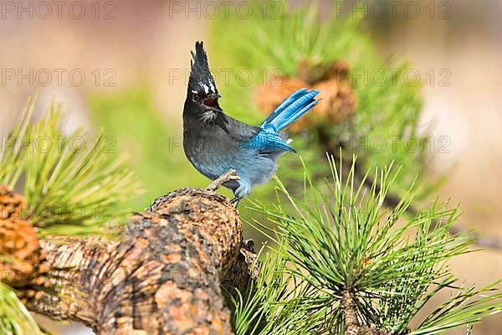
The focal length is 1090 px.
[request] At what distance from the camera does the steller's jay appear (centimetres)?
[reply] Relative to the camera, the steller's jay sits at a depth of 124 cm.
